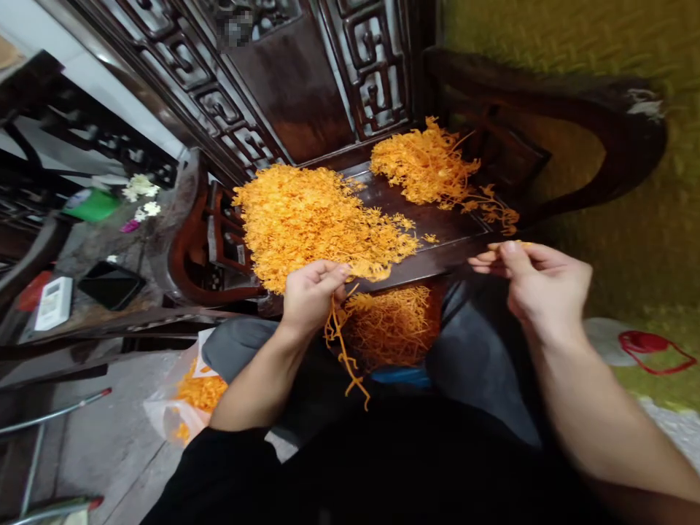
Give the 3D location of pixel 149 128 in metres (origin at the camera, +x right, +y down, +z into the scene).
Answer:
(-0.495, -0.437, 0.533)

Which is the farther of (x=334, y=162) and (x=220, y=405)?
(x=334, y=162)

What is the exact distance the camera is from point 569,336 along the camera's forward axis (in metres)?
0.245

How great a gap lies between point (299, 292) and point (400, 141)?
517mm

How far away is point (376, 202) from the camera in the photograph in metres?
0.755

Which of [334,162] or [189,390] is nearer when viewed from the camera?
[189,390]

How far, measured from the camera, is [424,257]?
494 mm

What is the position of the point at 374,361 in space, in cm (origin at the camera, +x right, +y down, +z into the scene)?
(6.2, 34.4, 60.5)

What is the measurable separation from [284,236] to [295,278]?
206 millimetres

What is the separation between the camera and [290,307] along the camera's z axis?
0.256 metres

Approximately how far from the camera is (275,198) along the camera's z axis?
40.2 cm

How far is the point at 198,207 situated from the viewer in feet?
1.395

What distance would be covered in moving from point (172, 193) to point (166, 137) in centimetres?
24.0

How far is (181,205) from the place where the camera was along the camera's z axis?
0.427 meters

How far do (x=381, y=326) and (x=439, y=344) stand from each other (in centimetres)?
14.0

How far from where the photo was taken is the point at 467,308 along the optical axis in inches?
14.89

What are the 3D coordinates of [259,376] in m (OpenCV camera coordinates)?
(-0.110, 0.182, 0.268)

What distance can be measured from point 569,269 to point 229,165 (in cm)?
71.2

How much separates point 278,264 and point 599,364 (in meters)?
0.453

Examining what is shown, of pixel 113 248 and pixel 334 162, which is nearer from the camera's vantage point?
pixel 113 248

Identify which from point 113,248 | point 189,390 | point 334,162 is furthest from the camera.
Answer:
point 334,162

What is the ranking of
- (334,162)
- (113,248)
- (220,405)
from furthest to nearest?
(334,162)
(113,248)
(220,405)

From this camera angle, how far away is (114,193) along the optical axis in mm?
567
